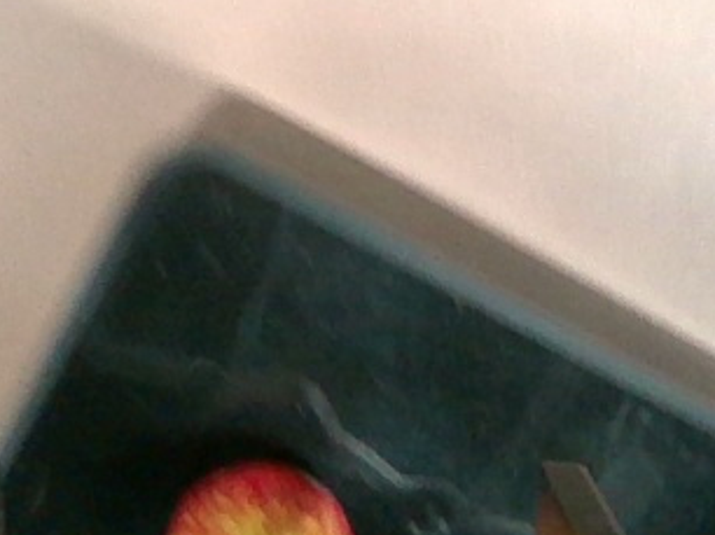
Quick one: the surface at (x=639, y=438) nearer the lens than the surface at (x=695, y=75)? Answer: No
